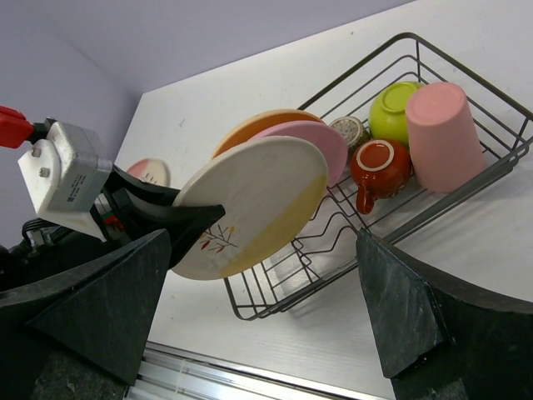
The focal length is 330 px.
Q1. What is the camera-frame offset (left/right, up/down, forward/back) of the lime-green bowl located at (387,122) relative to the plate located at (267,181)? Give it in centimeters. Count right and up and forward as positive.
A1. [+17.0, +9.0, +12.1]

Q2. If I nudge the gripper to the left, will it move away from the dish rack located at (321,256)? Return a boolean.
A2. True

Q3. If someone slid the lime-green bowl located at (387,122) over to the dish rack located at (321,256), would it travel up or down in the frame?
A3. down

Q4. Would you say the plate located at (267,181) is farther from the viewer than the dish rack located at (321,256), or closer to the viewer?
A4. closer

